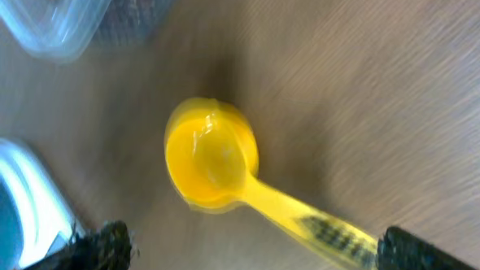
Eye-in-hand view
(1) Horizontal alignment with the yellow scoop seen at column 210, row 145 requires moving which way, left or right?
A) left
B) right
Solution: A
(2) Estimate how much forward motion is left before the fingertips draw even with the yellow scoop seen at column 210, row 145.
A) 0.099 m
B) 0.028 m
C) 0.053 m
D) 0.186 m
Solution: A
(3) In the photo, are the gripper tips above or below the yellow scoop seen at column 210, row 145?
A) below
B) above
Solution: A
